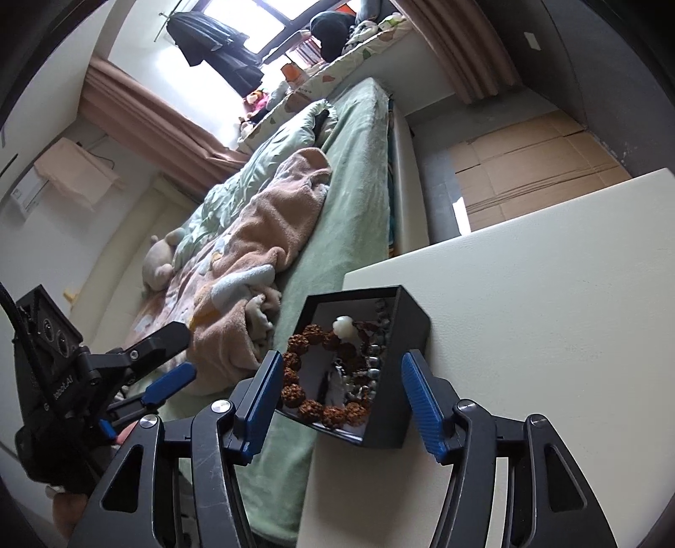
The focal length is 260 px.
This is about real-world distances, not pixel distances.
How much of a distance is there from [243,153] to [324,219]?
5.642 ft

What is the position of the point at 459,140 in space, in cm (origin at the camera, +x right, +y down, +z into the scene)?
(58.0, -73.6, 102.5)

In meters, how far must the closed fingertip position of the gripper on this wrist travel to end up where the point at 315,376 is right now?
0.12

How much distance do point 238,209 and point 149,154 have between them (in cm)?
167.3

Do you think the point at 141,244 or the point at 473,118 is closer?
the point at 473,118

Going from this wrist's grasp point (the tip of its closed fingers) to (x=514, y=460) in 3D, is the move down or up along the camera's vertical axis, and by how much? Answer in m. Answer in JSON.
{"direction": "down", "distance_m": 0.021}

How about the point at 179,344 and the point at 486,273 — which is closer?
the point at 179,344

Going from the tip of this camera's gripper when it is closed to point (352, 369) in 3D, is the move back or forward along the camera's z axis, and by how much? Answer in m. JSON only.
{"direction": "forward", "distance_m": 0.082}

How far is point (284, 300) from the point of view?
390 mm

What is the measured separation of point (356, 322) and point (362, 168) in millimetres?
415

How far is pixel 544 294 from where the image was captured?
0.509 ft

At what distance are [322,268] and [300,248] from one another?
9.0 cm

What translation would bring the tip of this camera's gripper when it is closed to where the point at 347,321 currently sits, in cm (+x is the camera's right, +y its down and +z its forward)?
(0.4, -1.2, 7.7)

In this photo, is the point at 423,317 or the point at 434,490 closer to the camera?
the point at 434,490

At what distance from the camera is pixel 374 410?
147 millimetres

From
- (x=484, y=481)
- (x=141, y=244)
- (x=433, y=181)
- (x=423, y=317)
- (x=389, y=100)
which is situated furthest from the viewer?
(x=141, y=244)

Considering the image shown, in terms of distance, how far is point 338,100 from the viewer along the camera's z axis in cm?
110.6

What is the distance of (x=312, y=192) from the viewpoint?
0.47 meters

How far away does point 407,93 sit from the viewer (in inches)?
46.88

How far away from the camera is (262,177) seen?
75.2cm

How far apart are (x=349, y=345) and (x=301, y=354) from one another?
4.4 centimetres

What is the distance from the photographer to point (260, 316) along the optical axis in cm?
33.9

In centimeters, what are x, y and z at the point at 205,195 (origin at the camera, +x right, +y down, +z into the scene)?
(-119.7, -83.5, 195.4)

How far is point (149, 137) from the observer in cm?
137.1

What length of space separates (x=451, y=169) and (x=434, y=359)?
1043 millimetres

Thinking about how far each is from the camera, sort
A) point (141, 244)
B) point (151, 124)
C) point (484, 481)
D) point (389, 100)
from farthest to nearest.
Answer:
point (141, 244) → point (151, 124) → point (389, 100) → point (484, 481)

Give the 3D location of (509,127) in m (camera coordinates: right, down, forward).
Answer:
(0.776, -0.750, 0.832)
